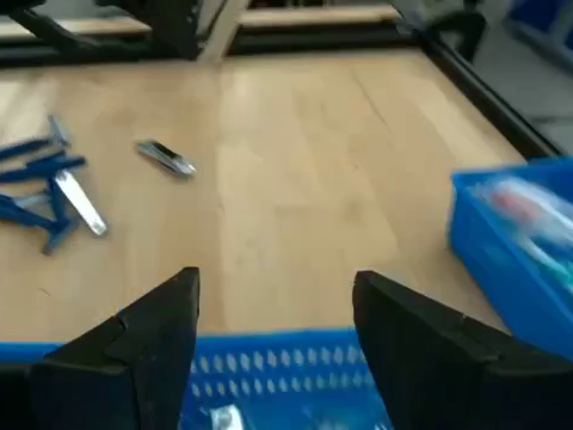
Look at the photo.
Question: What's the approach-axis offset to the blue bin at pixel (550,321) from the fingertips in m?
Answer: Around 0.081 m.

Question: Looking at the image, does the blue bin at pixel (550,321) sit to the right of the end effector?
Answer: Yep.

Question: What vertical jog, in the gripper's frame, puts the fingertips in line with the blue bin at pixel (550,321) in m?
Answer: 0.072 m down.

